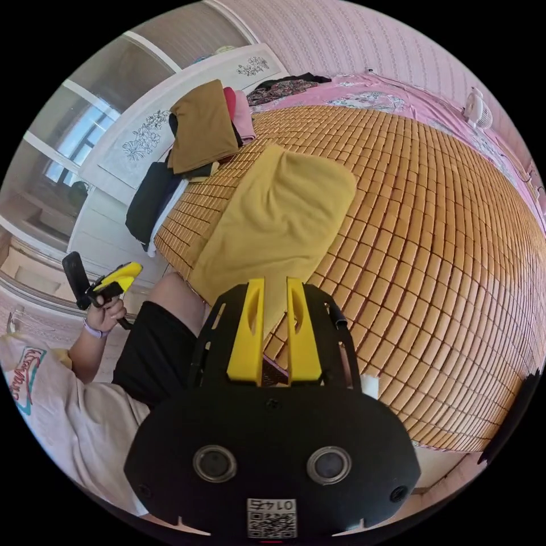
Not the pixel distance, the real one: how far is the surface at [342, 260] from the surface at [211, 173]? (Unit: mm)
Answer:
I get 421 mm.
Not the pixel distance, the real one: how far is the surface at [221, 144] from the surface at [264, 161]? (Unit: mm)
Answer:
I get 138 mm.
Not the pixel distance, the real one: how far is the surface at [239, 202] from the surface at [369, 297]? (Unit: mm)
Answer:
I get 290 mm.
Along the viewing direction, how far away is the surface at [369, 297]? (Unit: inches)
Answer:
Estimated at 6.7 in.
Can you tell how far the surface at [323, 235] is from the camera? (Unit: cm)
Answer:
Somewhere near 21.6 cm.
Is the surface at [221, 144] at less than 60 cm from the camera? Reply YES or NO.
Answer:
YES.
